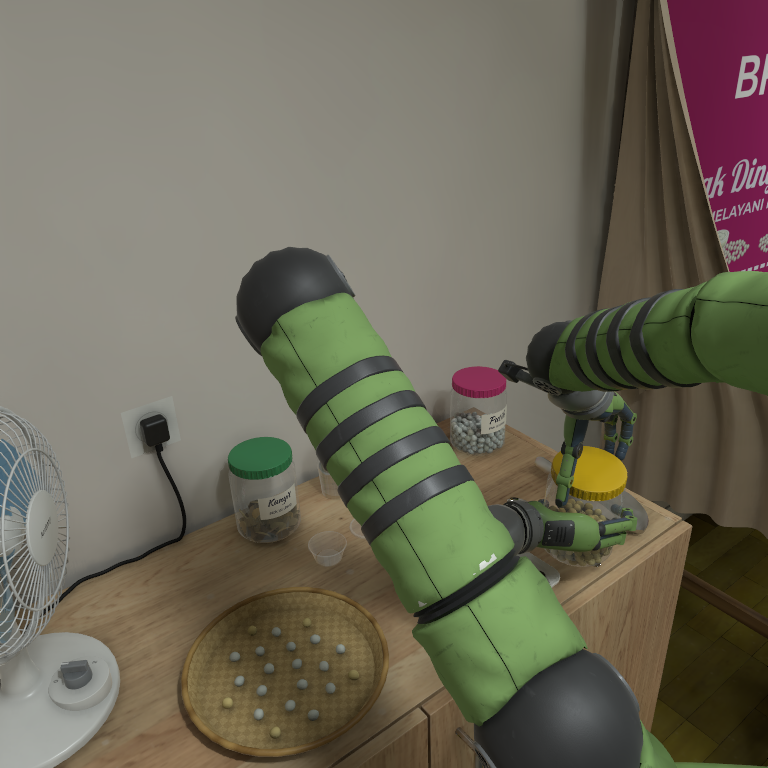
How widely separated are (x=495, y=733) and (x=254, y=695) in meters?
0.464

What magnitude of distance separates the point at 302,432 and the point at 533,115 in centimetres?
72.0

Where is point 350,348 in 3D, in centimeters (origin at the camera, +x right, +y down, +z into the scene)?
(-2.7, -2.8, 57.4)

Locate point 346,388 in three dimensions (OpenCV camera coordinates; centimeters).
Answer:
(-2.9, 0.4, 55.9)

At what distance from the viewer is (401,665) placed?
909mm

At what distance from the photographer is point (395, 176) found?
118.0cm

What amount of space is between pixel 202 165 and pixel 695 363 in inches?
28.06

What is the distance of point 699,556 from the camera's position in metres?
2.221

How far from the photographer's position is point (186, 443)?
1.115 meters

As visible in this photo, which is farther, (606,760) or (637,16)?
(637,16)

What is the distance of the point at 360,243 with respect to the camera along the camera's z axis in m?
1.184

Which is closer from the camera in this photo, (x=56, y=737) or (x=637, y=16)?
(x=56, y=737)

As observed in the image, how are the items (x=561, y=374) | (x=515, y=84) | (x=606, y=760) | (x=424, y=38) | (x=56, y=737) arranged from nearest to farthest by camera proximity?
(x=606, y=760) < (x=561, y=374) < (x=56, y=737) < (x=424, y=38) < (x=515, y=84)

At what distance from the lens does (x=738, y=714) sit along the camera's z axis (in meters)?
1.728

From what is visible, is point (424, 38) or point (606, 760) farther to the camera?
point (424, 38)

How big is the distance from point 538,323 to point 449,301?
0.285 meters

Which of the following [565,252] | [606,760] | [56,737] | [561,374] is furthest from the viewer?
[565,252]

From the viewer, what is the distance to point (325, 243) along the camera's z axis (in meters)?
1.142

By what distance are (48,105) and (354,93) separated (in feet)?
1.438

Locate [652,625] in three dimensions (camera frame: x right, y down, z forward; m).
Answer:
(0.442, 0.397, 1.177)

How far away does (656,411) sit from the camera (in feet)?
5.301

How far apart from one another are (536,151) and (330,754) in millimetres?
1082

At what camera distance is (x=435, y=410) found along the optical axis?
1445 millimetres
